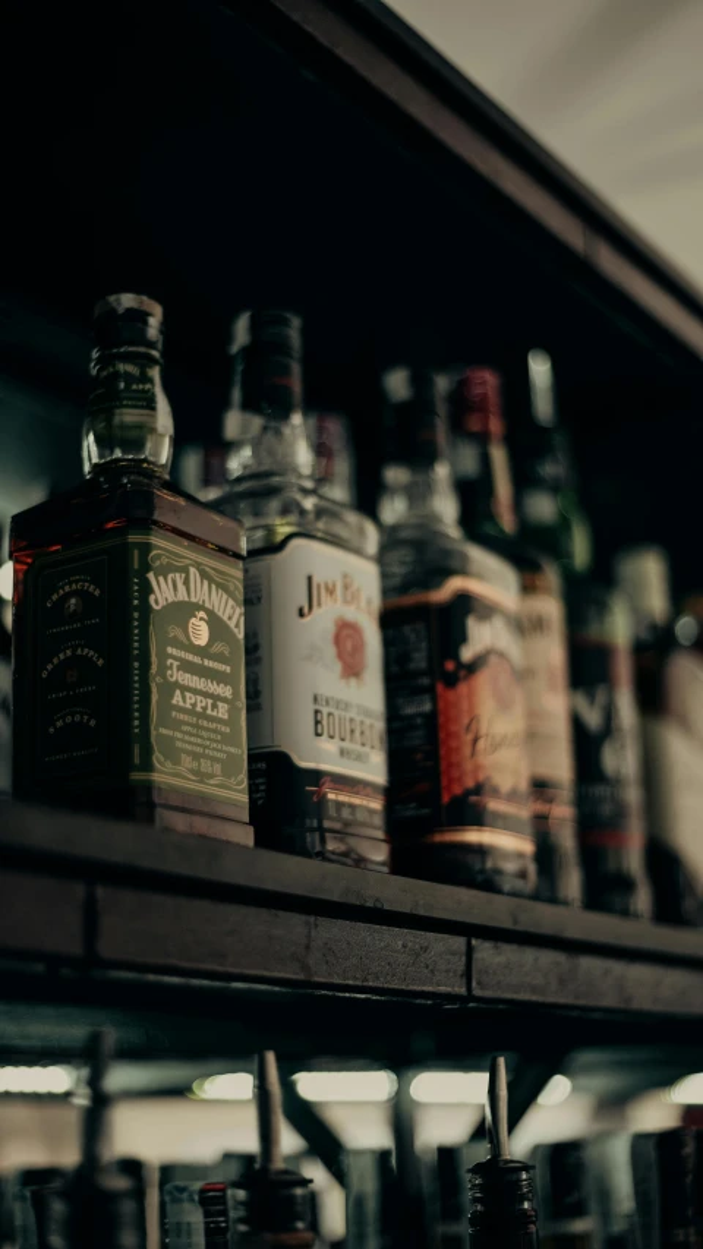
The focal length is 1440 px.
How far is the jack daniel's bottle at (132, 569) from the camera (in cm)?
73.1
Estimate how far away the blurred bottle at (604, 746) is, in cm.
113.7
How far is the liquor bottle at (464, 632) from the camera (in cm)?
92.9
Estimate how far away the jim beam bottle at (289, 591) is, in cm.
84.4
